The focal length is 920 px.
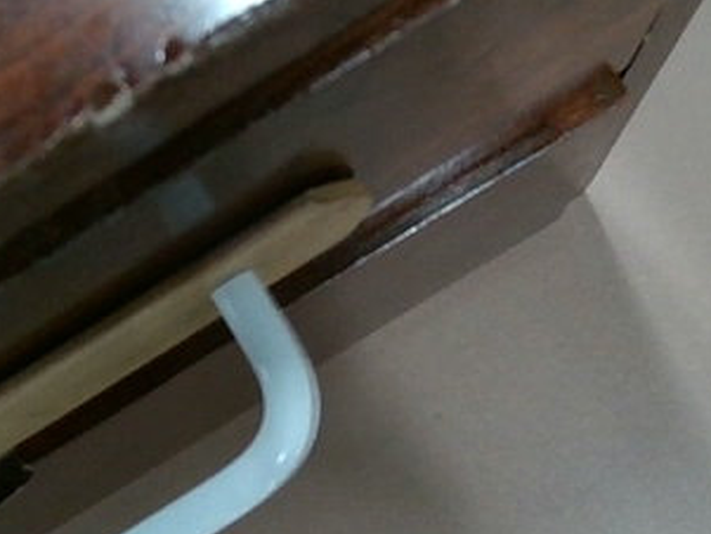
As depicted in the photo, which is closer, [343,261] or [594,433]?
[343,261]

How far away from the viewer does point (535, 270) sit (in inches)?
11.53

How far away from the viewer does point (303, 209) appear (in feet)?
0.438

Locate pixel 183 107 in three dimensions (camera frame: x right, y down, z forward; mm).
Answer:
(-17, -16, 95)

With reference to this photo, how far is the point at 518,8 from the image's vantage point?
0.117 metres

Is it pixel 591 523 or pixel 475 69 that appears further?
pixel 591 523

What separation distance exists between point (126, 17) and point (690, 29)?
25.6 cm

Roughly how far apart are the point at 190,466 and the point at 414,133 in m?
0.183

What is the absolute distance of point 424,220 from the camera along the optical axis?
0.625 feet

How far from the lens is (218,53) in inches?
3.55

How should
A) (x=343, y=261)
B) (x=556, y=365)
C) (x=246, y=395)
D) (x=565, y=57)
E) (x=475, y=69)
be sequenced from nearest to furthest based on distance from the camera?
(x=475, y=69), (x=565, y=57), (x=343, y=261), (x=246, y=395), (x=556, y=365)

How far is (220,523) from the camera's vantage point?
0.137 metres

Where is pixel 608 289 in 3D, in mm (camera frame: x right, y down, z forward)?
(80, 7, 290)

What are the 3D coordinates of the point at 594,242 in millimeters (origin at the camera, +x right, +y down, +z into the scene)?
(76, -7, 293)

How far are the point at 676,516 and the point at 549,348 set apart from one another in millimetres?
65

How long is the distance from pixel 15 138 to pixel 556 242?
22.7cm

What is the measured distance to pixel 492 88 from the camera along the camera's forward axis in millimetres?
143

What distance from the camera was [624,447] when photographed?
0.918 ft

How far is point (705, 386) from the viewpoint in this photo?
28.1cm

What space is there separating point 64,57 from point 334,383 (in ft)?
0.693

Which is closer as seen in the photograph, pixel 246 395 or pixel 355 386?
pixel 246 395

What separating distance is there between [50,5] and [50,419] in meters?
0.080

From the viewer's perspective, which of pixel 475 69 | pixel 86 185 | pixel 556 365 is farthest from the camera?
pixel 556 365
